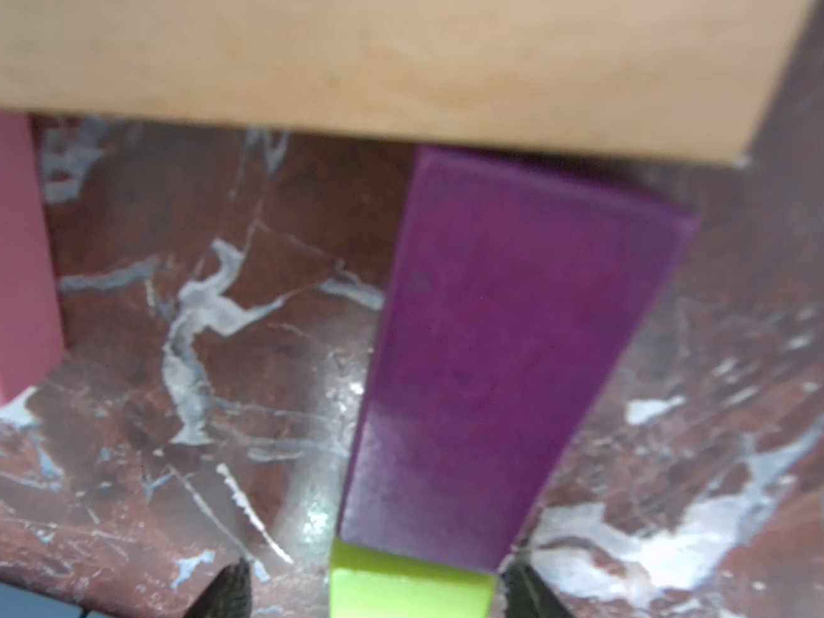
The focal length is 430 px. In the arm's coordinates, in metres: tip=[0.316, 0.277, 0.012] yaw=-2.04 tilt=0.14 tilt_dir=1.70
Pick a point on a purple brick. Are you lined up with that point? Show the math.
Purple brick: pixel (537, 257)
Going straight down, the gripper lands at: (380, 580)
Error right in the picture ≈ 0.017 m
Error up in the picture ≈ 0.076 m
Picture right, in the arm's axes = (cos(yaw), sin(yaw)) = (cos(-2.04), sin(-2.04)) = (-0.452, -0.892)
Picture up, in the arm's axes = (-sin(yaw), cos(yaw)) = (0.892, -0.452)
Move = error right × picture right + error up × picture up = 0.017 × (-0.452, -0.892) + 0.076 × (0.892, -0.452) = (0.060, -0.050) m
New position = tip + move = (0.316, 0.277) + (0.060, -0.050) = (0.376, 0.227) m
Length of the move = √(0.060² + (-0.050)²) = 0.078 m
Lined up (within 0.02 m)? 0.078 ≥ 0.02, so no
